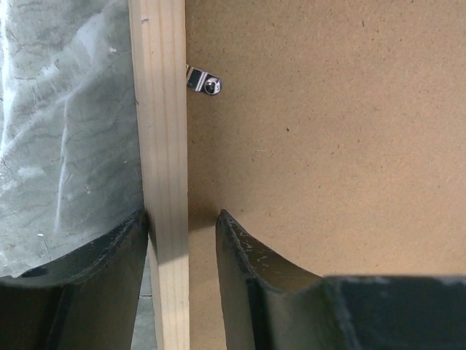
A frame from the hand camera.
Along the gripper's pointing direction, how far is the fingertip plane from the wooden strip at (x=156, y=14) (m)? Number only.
0.025
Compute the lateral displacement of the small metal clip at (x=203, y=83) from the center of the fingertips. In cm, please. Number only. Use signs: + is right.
1.0
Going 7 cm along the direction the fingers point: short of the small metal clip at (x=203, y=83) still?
no
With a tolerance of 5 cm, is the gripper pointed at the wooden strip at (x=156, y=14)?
no
